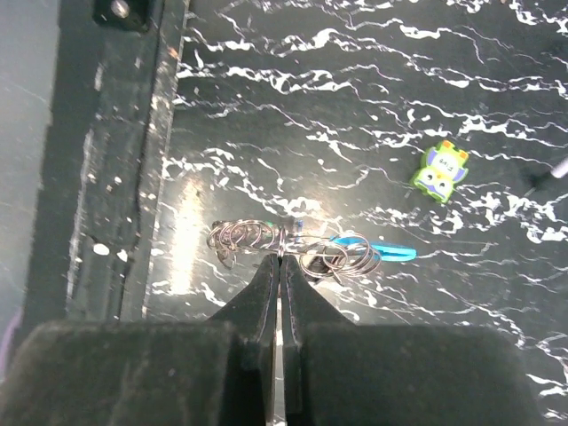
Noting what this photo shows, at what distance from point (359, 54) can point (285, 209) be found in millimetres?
222

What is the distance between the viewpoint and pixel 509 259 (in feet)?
1.513

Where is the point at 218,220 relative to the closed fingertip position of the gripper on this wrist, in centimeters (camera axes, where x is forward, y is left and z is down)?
(29.5, 8.2, -1.5)

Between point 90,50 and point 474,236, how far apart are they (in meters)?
0.550

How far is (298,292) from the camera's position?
99 millimetres

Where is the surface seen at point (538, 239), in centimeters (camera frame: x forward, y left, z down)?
(46.2, -34.1, 3.0)

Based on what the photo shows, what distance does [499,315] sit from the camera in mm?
462

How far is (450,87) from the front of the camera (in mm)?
453

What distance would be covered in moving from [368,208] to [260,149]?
0.159 m

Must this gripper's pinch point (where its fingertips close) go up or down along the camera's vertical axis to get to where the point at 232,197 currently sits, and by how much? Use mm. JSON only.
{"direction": "up", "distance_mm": 44}

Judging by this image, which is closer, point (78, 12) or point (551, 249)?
point (78, 12)

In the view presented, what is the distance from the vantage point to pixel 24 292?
43.6 cm

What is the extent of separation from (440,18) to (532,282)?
37.2 centimetres

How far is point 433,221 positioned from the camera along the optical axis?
45.6 cm

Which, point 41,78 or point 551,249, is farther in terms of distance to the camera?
point 551,249

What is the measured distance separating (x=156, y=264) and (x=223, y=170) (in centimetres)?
14.6

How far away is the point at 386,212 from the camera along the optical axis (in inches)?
17.83

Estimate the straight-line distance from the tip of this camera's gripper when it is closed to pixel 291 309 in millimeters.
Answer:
62

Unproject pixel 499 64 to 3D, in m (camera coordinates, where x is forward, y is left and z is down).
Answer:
(0.455, -0.284, -0.201)

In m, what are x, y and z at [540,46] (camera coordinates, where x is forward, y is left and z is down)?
(0.457, -0.341, -0.226)

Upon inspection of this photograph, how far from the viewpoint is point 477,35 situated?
45.3 centimetres

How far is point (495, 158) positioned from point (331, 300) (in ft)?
0.944

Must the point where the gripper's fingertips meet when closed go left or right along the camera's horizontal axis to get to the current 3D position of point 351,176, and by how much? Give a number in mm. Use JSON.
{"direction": "right", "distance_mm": 89}

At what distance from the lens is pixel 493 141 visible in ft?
1.500
